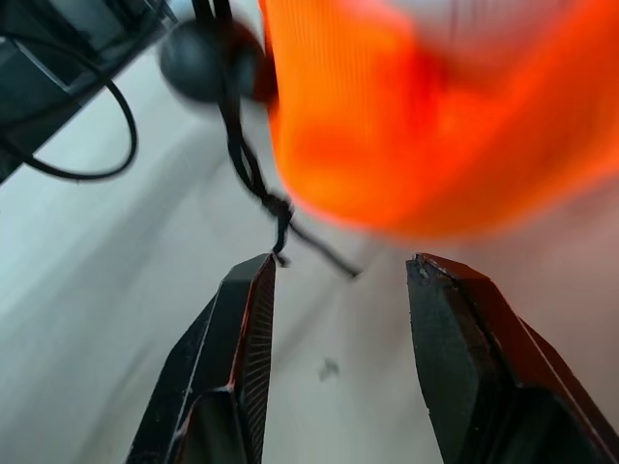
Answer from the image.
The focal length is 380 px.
Camera distance of point 345,303?
about 136 mm
Point 345,303 is how far from point 494,285?
about 68 mm
How much farther into the scene does point 100,417 lie than point 341,305?
about 47 mm
Point 92,441 vs point 447,277, which is nearer the lens?
point 447,277
how far is point 341,305 from point 115,406 in real life
about 128 mm
What distance separates point 115,406 from the camera?
about 183 mm
